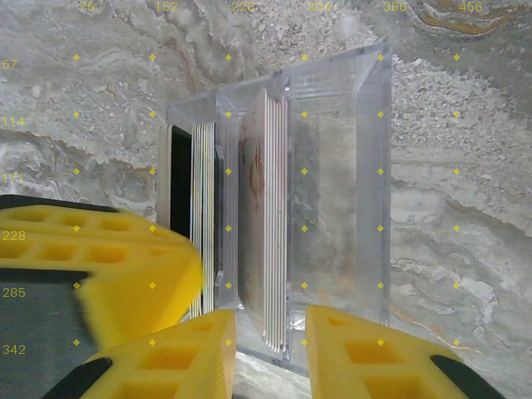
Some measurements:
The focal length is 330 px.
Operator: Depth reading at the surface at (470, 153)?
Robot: It's 13.5 cm away.
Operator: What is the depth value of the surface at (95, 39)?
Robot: Estimated at 24.1 cm.
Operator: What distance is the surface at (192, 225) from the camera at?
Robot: Around 13.1 cm.
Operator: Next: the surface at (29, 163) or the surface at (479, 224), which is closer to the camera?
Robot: The surface at (479, 224), it seems.
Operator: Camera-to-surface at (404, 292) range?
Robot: 14.7 cm.
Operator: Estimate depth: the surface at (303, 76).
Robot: I'd say 16.9 cm.
